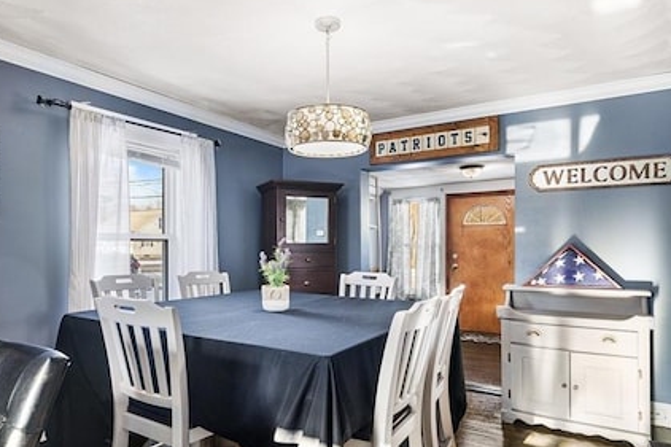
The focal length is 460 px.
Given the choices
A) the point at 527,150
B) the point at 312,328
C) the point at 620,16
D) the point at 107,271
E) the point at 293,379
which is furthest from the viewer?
the point at 527,150

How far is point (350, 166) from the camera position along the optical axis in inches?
185

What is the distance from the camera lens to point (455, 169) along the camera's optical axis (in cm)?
544

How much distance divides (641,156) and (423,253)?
3.41 metres

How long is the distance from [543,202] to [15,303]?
378 centimetres

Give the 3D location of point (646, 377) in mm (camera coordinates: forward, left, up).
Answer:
(2894, -1936, -970)

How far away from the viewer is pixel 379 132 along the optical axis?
4.48 meters

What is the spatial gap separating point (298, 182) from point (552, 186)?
7.20ft

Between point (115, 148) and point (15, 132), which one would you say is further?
point (115, 148)

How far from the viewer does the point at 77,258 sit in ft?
9.65

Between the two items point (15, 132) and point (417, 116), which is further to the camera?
point (417, 116)

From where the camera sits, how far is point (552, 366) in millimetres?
3139

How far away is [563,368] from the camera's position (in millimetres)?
3106

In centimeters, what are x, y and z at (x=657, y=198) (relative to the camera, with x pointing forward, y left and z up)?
(334, -227, 17)

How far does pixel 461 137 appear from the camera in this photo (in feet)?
13.3

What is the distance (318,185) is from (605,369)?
2.78 m

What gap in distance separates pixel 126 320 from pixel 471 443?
2297mm

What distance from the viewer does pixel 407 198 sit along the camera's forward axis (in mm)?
6701

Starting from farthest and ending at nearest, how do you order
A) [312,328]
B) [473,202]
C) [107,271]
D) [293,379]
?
[473,202] → [107,271] → [312,328] → [293,379]

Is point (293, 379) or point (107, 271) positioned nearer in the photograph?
point (293, 379)

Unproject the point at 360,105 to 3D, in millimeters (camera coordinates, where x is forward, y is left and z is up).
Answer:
(3890, -198, 971)

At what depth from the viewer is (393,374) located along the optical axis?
1.56 metres

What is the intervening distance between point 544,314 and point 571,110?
1597mm
